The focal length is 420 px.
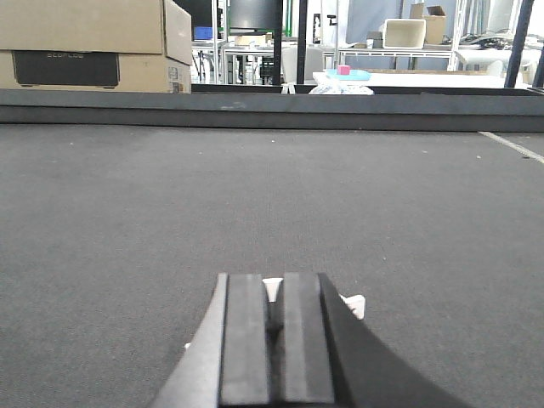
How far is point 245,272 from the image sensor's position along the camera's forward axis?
0.417m

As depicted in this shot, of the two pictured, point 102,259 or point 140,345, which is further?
point 102,259

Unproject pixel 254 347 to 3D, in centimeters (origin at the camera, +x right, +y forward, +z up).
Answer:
(-0.3, 8.6, -3.2)

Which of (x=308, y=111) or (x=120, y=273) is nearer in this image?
(x=120, y=273)

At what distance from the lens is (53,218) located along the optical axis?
52.1 centimetres

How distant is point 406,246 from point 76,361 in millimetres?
338

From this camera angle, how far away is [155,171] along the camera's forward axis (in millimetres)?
685

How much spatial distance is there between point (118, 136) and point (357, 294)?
669mm

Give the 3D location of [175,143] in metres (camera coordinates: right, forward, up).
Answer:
(-0.190, 0.838, 0.094)

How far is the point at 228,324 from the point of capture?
3.64 inches

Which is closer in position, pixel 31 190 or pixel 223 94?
pixel 31 190

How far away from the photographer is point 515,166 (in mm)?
731

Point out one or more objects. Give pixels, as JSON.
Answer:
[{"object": "small ring", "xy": [354, 304]}]

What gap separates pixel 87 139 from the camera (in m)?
0.857

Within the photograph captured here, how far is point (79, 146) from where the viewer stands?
2.665 ft

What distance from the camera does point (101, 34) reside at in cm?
94.2

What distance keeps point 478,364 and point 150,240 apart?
0.335 m

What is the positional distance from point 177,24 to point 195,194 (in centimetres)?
60.2
